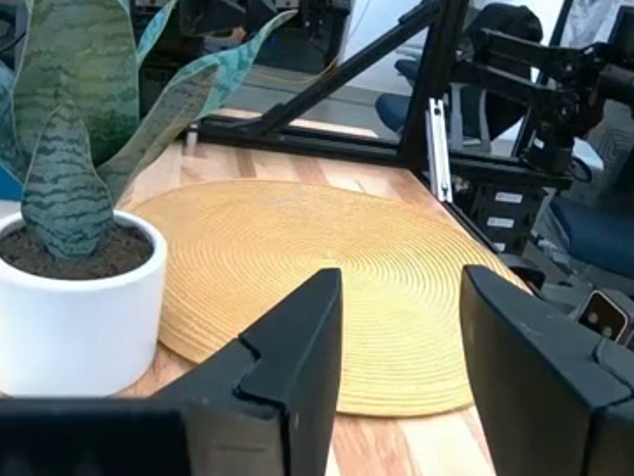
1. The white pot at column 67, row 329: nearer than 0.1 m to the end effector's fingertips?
No.
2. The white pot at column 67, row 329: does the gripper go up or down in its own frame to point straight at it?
Down.
